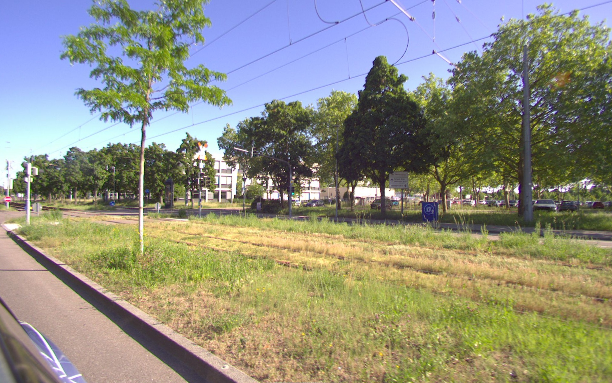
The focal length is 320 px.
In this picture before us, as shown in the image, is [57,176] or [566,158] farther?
[57,176]

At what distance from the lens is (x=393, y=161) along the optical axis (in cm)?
2588

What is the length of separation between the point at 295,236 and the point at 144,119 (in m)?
6.68

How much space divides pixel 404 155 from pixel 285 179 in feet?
49.3

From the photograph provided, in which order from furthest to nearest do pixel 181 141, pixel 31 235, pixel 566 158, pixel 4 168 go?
pixel 181 141 → pixel 4 168 → pixel 566 158 → pixel 31 235

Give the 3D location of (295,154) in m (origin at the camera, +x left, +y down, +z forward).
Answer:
(0.57, -3.78, 34.44)

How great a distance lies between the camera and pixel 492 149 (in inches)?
840

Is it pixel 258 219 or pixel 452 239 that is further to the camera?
pixel 258 219

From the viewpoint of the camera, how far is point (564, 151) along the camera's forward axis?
21654mm

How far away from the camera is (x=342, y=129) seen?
105 feet

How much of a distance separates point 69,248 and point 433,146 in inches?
866

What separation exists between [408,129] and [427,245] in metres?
18.0

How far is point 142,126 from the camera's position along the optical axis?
651 cm

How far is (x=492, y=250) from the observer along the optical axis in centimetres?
870

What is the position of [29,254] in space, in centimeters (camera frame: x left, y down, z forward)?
(667, 153, 779)

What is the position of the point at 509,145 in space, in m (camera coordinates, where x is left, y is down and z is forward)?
(-16.73, -3.51, 25.58)

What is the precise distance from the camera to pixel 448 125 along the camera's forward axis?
71.2 ft

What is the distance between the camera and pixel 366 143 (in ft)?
83.7

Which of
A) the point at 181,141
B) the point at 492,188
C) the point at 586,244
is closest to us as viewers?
the point at 586,244

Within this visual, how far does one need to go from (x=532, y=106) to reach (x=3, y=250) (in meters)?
29.0

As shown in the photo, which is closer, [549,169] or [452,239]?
[452,239]

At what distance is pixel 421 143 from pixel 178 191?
163ft

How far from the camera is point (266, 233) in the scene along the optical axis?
41.7 feet
